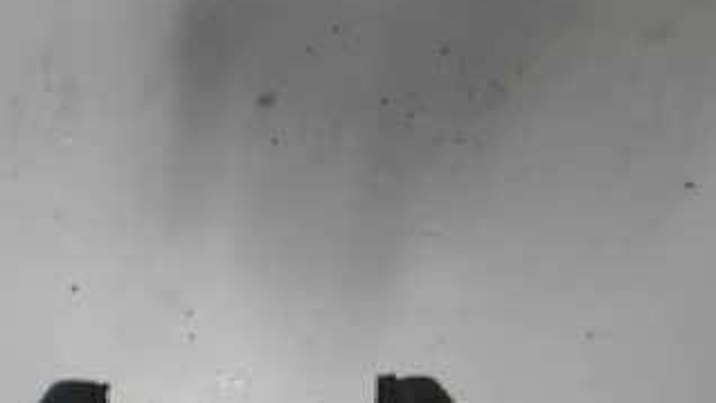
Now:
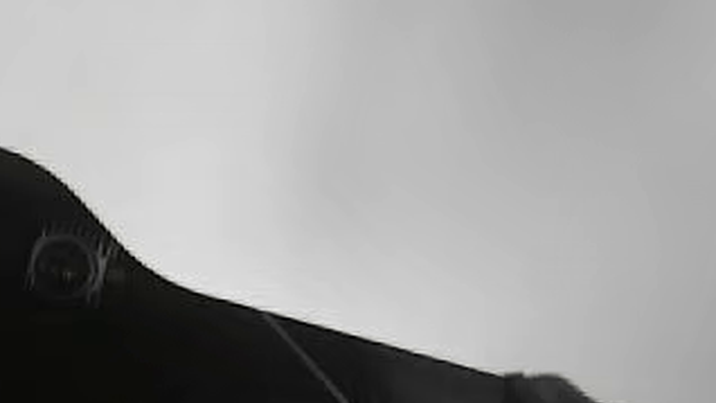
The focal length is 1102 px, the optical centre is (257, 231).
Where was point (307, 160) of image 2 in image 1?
out of view
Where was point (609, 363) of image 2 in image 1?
out of view
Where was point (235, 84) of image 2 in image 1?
out of view
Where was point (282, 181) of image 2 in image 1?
out of view
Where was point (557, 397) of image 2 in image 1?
on the gripper
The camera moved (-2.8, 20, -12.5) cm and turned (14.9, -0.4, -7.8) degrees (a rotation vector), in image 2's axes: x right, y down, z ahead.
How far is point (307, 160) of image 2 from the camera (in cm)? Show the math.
Match in image 1: out of view, so can't triangulate
Depth by eye ~ 29.1 cm
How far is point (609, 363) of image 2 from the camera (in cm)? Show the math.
Match in image 1: out of view, so can't triangulate
Depth by eye ~ 28.5 cm
